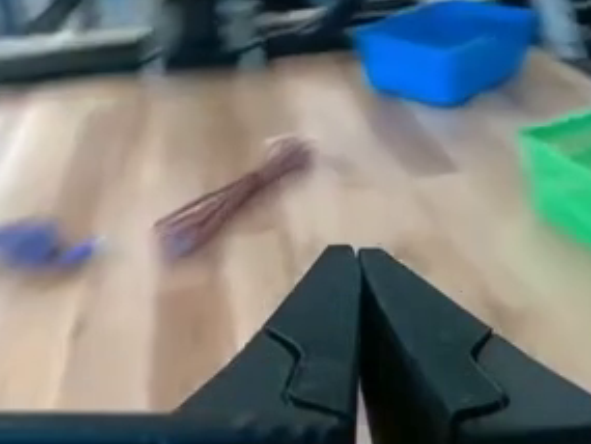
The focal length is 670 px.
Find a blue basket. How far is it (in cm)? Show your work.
Position in the image: (471, 63)
Opposite edges: (367, 77), (533, 26)
Size in the image = sqrt((533 - 367)^2 + (77 - 26)^2) = 174 px
Actual size ≈ 17.0 cm
Depth = focal length * actual size / size in the image = 670 * 17.0 / 174 = 65.5 cm
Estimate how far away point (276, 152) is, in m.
0.536
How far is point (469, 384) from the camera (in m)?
0.064
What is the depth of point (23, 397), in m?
0.327
